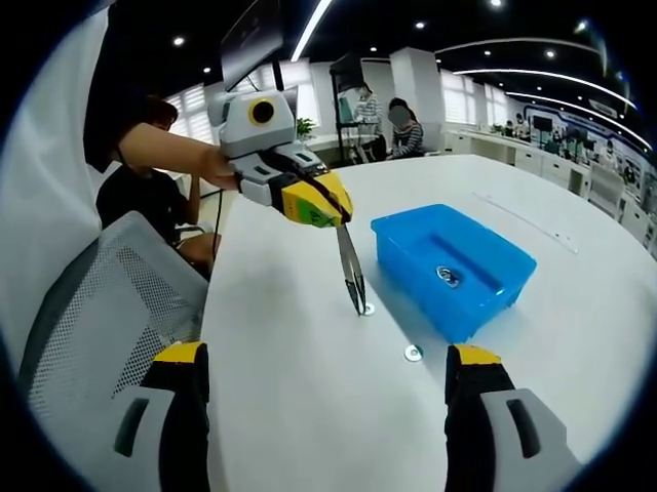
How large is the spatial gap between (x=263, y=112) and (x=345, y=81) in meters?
1.881

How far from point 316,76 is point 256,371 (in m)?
4.908

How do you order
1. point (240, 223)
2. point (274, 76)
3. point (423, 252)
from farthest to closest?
point (274, 76)
point (240, 223)
point (423, 252)

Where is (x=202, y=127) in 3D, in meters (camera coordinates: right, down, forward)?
(-2.561, -2.499, 3.335)

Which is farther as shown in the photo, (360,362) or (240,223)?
(240,223)

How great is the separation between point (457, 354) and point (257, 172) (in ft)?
0.633

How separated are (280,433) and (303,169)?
0.212m

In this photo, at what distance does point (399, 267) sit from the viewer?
0.216 meters

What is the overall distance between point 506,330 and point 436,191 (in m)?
0.388

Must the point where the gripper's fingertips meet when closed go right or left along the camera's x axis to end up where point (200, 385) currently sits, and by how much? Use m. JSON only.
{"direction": "left", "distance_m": 0.057}

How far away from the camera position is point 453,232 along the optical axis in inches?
10.10

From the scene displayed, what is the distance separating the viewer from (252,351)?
179 mm

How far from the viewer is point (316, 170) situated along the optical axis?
0.577 ft

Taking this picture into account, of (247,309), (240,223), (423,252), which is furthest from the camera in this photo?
(240,223)

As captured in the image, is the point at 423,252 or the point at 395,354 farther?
the point at 423,252

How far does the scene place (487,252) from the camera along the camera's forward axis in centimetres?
20.5

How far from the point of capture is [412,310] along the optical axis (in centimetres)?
19.7

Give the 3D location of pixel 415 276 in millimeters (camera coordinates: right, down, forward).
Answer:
(80, 24, 190)

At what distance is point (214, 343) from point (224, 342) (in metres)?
0.013

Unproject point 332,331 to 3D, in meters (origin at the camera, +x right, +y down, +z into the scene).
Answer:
(0.003, 0.075, 0.191)

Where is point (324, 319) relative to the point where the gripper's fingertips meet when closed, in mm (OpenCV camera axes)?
(-8, 5, 79)

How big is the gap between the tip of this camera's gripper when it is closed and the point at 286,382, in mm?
64

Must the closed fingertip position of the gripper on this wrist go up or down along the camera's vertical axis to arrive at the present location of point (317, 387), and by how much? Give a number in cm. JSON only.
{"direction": "down", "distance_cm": 4.5}

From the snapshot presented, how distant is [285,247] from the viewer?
0.330 m

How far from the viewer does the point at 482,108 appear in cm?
374.8

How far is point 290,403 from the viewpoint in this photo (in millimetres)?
134

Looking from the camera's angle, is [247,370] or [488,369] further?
[247,370]
